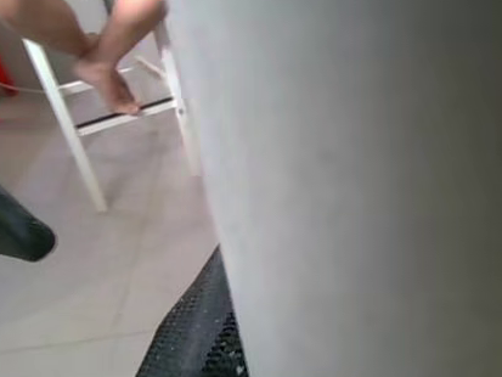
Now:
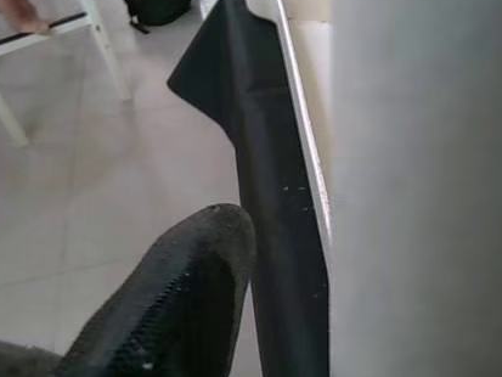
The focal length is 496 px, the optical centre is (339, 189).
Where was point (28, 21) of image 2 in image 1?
[123, 103]
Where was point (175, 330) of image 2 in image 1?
on the gripper
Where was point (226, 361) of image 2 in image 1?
on the gripper
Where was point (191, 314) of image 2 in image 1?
on the gripper
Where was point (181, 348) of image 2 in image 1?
on the gripper
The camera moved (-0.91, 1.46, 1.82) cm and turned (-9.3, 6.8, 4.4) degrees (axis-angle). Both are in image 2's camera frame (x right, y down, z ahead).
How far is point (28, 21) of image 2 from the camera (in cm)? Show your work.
Same point in image 1: (123, 103)
Lens distortion: small
With the camera's turn undone = (123, 103) rotated by (9.3, -6.8, -4.4) degrees = (28, 30)
Disparity in y = 30 - 21 = 9 px, too small to triangulate
Depth by eye ~ 104.4 cm
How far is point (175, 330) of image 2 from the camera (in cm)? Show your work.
Same point in image 1: it moves with the camera, so can't triangulate
Depth by eye ~ 6.4 cm
